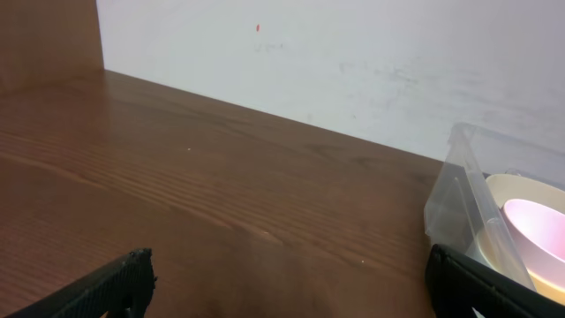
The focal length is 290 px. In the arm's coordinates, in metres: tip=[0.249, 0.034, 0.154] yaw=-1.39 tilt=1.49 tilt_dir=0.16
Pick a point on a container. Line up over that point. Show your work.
Container: pixel (465, 225)
Going straight down, the gripper lands: below the picture
Gap right in the picture ≈ 0.198 m
Gap up in the picture ≈ 0.140 m
Picture right, in the arm's axes = (cos(yaw), sin(yaw)) = (cos(-1.39), sin(-1.39)) = (0.180, -0.984)
Picture up, in the arm's axes = (-sin(yaw), cos(yaw)) = (0.984, 0.180)
Move = gap right × picture right + gap up × picture up = 0.198 × (0.180, -0.984) + 0.140 × (0.984, 0.180) = (0.173, -0.170) m
Target = tip + move = (0.249, 0.034) + (0.173, -0.170) = (0.422, -0.136) m
Distance to move = √(0.173² + (-0.170)²) = 0.243 m
Lined up before moving (within 0.02 m)? 0.243 ≥ 0.02, so no
